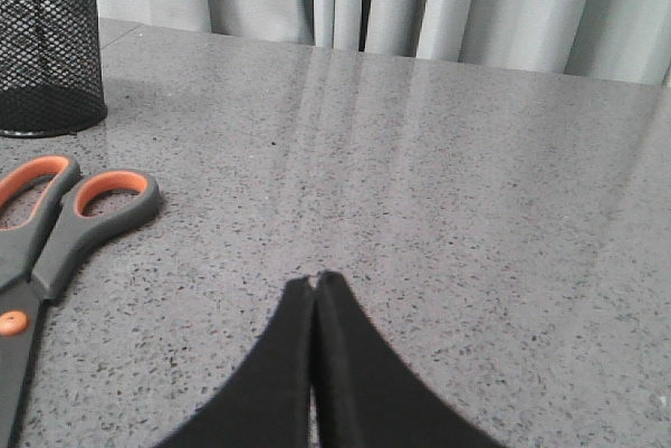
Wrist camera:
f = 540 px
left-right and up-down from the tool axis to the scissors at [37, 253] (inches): 4.5 to the left / 1.6 down
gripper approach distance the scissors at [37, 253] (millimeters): 104
